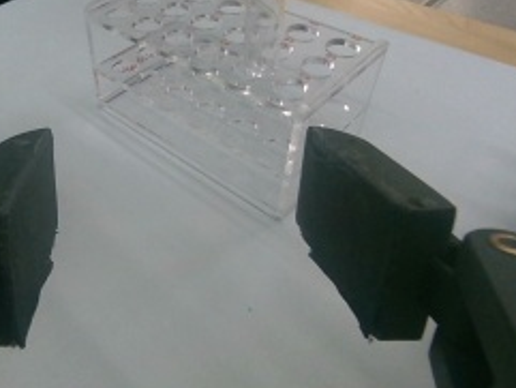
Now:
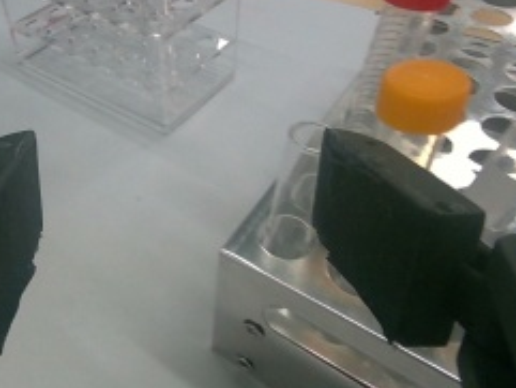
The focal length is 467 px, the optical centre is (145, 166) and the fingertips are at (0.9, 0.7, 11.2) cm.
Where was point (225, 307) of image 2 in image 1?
out of view
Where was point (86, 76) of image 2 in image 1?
[180, 132]
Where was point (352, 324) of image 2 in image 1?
out of view
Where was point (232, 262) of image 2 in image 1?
out of view
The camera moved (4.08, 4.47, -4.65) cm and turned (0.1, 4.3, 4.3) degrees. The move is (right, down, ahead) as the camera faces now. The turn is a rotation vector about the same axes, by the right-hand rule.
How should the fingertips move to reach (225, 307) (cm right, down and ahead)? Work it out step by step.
Match in image 1: out of view, so can't triangulate
Estimated depth ≈ 17.2 cm
Right of the camera = (x − centre x) × depth ÷ focal length = (225 − 145) × 17.2 ÷ 467 = 2.9 cm
Down from the camera = (y − centre y) × depth ÷ focal length = (307 − 166) × 17.2 ÷ 467 = 5.2 cm
Offset = (right, down, depth) − fingertips = (2.9, 5.2, 17.2) − (0.9, 0.7, 11.2) = (2.0, 4.5, 6.0) cm
Between the fingers? no
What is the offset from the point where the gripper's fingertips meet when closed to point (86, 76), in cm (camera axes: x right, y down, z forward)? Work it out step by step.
Match in image 1: (180, 132)
Lens distortion: small
Without the rotation = (180, 132) rotated by (-0.1, -4.3, -4.3) degrees = (142, 132)
Parallax in x = 142 − 86 = 56 px
Pixels from centre = 142 − 145 = -3 px
Depth = (focal length × move right − pixels from centre × move ahead) ÷ parallax = (467 × 4.08 − (-3) × (-4.65)) ÷ 56 = (1905.36 − 13.95) ÷ 56 = 1891.41 ÷ 56 = 33.8 cm
Right of the camera = (x − centre x) × depth ÷ focal length = (86 − 145) × 33.8 ÷ 467 = -4.3 cm
Down from the camera = (y − centre y) × depth ÷ focal length = (76 − 166) × 33.8 ÷ 467 = -6.5 cm
Offset = (right, down, depth) − fingertips = (-4.3, -6.5, 33.8) − (0.9, 0.7, 11.2) = (-5.2, -7.2, 22.6) cm
Between the fingers? no
